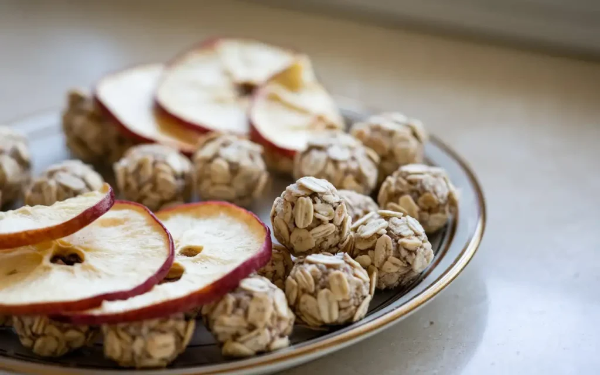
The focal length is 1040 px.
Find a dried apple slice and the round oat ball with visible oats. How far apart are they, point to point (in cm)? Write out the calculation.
Dried apple slice: pixel (195, 263), depth ≈ 31.7 cm
Round oat ball with visible oats: pixel (147, 341), depth ≈ 29.4 cm
Difference in the image plane ≈ 2.3 cm
Depth difference = 31.7 - 29.4 = 2.3 cm
Total distance = √(difference in the image plane² + depth difference²) = √(2.3² + 2.3²) = 3.3 cm
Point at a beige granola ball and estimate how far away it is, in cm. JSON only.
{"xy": [250, 318], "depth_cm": 29.8}
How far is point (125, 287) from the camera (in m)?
0.30
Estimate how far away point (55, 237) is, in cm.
31.7
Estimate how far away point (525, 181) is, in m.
0.44
